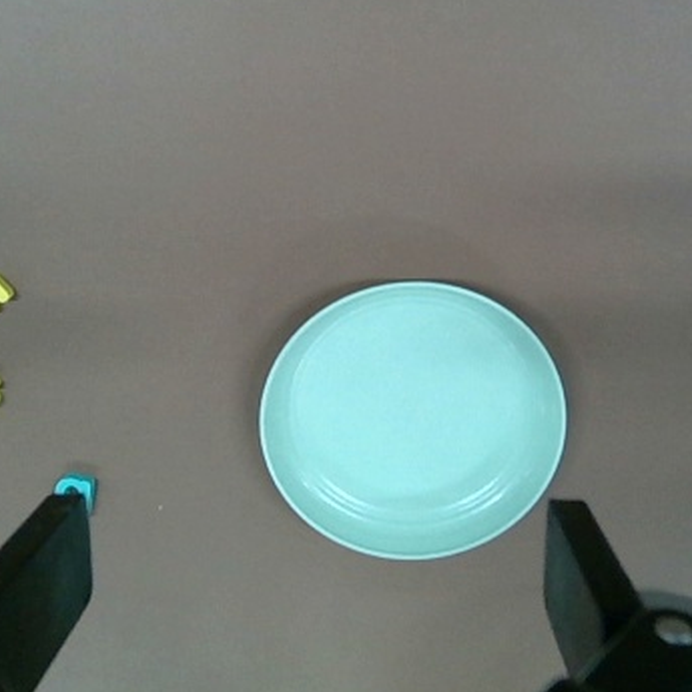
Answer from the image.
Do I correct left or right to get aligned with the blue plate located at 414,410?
right
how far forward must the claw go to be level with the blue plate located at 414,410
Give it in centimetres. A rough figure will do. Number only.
35
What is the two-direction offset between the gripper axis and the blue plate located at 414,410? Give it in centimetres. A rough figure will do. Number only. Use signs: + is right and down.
(4, 10)
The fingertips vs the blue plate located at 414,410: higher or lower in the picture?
lower
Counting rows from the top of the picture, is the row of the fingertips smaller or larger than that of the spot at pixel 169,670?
smaller
